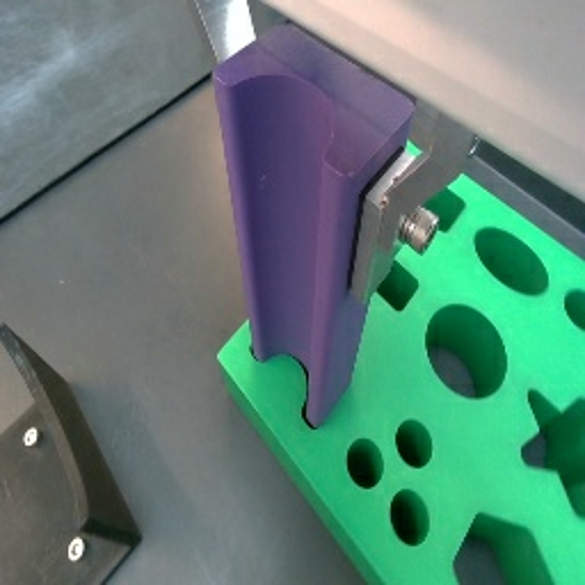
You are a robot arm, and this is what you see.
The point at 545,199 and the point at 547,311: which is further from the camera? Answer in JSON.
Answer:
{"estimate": "point at 545,199"}
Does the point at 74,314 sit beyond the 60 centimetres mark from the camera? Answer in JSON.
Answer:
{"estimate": false}
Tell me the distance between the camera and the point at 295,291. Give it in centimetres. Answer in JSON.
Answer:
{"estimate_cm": 17.8}
